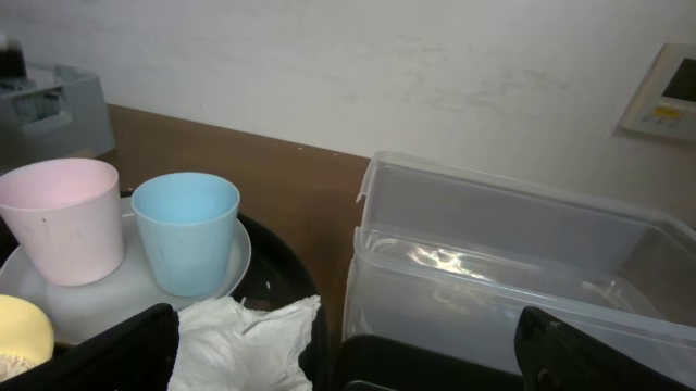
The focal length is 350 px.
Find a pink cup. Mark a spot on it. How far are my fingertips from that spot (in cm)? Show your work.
Where the fingertips would meet: at (344, 323), depth ≈ 9.5 cm
Pink cup: at (59, 193), depth ≈ 28.4 cm
Forward = object depth - fingertip depth = 28.4 - 9.5 = 18.9 cm
Right of the fingertips ≈ -23.2 cm
Down from the fingertips ≈ -3.5 cm
Distance = √(forward² + right² + down²) = √(18.9² + (-23.2)² + (-3.5)²) = 30.1 cm
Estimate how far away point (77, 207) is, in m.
0.243
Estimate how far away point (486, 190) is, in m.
0.383
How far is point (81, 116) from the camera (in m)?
0.442
